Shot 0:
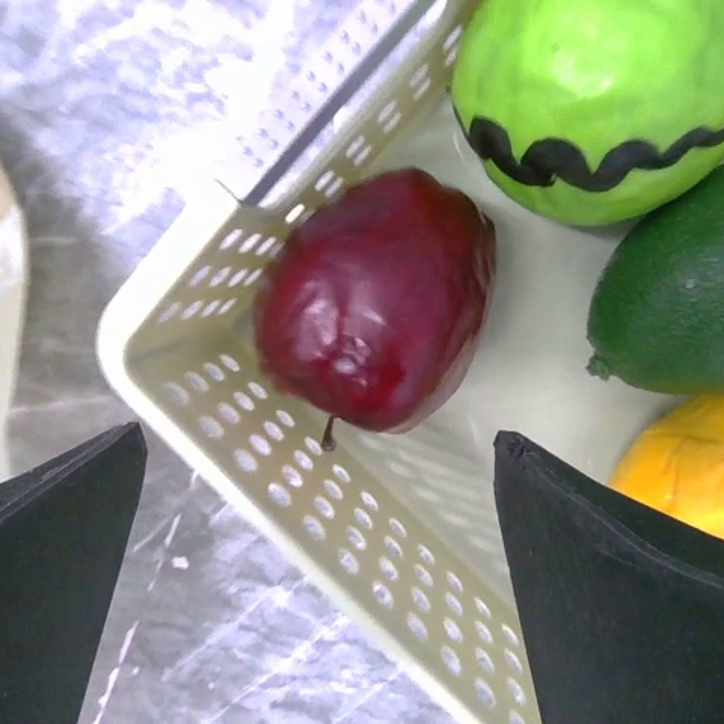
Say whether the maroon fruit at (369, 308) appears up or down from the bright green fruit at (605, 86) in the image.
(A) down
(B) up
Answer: (A)
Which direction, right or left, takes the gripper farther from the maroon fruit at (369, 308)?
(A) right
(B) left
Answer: (B)
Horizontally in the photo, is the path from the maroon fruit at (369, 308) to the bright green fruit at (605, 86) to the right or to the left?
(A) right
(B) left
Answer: (A)
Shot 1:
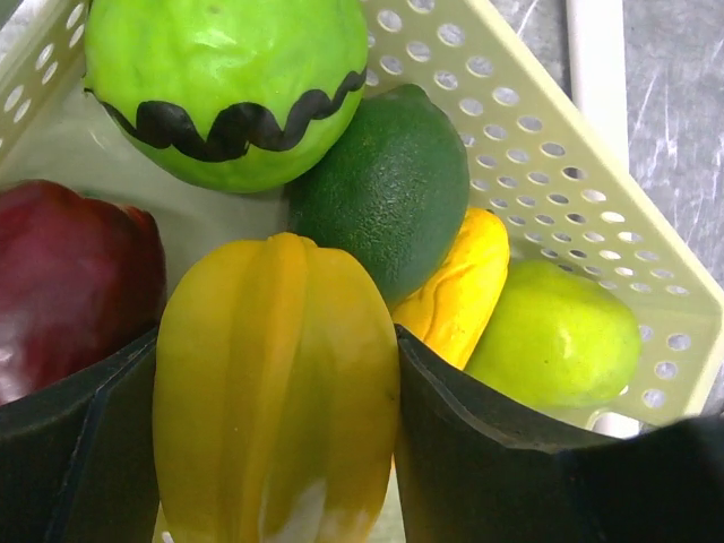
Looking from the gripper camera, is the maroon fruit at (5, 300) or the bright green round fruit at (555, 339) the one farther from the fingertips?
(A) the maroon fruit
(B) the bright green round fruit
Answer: (B)
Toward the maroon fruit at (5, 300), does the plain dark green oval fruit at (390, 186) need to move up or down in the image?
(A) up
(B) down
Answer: (B)
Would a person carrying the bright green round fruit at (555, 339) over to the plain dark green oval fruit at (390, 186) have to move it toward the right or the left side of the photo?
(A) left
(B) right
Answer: (A)
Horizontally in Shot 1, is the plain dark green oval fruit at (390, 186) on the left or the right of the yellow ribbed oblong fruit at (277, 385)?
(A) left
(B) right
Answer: (B)
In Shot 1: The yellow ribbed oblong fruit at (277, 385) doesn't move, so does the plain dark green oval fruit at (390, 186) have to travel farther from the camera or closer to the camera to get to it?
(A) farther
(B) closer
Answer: (B)
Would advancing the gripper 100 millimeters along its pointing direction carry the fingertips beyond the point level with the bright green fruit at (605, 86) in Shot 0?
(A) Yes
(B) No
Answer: (A)
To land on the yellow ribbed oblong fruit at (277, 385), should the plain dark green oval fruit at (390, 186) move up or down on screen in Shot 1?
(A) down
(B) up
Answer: (A)
